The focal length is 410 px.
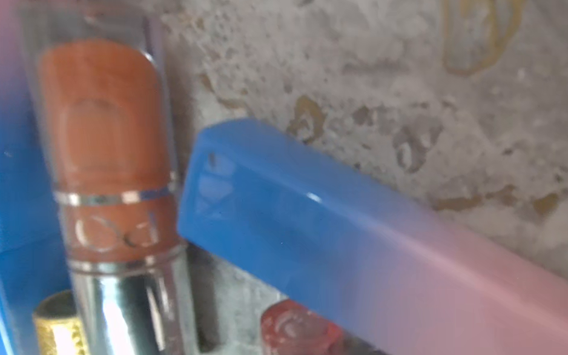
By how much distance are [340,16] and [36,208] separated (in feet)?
0.241

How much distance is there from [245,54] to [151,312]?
0.163 feet

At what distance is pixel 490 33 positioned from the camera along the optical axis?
63mm

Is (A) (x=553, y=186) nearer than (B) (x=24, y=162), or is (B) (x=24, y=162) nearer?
(A) (x=553, y=186)

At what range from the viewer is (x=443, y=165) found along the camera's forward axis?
0.227 feet

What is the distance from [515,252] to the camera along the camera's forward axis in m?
0.066

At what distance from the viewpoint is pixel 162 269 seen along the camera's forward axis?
82 mm

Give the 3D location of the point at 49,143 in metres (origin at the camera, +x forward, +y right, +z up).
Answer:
(0.080, -0.039, 0.005)

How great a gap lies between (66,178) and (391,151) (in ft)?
0.187

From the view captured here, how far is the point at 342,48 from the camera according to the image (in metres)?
0.073

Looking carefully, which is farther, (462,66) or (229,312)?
(229,312)

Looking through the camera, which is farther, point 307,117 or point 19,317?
point 19,317

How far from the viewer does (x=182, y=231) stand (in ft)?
0.238

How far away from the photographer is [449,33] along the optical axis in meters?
0.065

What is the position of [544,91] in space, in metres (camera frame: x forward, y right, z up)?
(0.060, 0.041, 0.013)

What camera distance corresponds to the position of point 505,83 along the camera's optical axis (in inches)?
2.47

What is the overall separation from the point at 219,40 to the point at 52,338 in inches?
2.80

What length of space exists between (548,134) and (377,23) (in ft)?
0.108

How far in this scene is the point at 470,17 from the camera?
0.064 m

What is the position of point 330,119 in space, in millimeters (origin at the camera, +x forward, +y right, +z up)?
(77, 9, 10)

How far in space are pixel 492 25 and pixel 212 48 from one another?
50 millimetres
